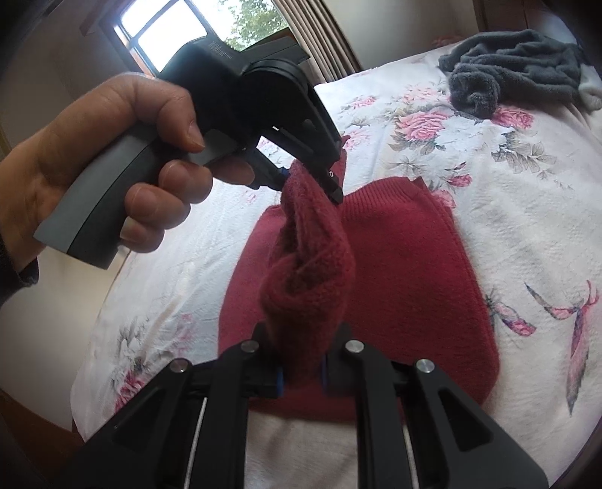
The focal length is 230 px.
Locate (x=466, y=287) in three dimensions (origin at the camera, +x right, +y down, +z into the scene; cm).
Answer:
(14.6, 3.6, 16.3)

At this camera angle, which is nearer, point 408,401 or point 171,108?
point 408,401

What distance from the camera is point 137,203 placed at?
82 millimetres

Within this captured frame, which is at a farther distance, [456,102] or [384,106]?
[384,106]

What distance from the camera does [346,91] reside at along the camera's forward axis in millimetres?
753

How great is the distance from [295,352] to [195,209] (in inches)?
28.11

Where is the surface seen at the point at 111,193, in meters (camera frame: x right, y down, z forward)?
(-0.084, -0.024, 0.074)

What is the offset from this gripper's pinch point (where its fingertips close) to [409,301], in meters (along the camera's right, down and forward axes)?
(0.096, 0.013, 0.059)

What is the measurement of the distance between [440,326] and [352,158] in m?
0.366

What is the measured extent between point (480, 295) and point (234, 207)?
0.534 metres

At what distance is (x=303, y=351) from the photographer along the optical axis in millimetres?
73

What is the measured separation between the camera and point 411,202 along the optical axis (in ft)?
0.886

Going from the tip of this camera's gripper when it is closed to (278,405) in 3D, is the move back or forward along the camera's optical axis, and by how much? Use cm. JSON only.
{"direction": "forward", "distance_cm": 5.4}

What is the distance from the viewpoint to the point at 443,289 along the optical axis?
6.93 inches

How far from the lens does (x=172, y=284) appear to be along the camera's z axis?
43.8 centimetres

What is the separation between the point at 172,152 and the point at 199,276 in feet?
1.180

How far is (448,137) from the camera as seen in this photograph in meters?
0.312

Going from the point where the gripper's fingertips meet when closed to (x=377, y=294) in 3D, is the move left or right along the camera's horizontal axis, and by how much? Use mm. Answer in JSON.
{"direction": "right", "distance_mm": 72}

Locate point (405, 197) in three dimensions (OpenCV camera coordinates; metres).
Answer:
(0.138, -0.067, 0.281)

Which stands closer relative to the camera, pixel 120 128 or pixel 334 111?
pixel 120 128

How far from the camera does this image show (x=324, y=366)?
0.074m

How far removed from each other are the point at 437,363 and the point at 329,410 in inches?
3.85

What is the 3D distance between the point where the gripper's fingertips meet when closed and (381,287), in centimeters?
11.4

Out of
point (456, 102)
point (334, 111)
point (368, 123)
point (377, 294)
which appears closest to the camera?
point (377, 294)

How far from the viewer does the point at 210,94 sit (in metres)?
0.094

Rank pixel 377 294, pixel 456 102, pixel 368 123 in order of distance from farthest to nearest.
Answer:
pixel 368 123 > pixel 456 102 > pixel 377 294

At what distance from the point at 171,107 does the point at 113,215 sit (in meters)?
0.057
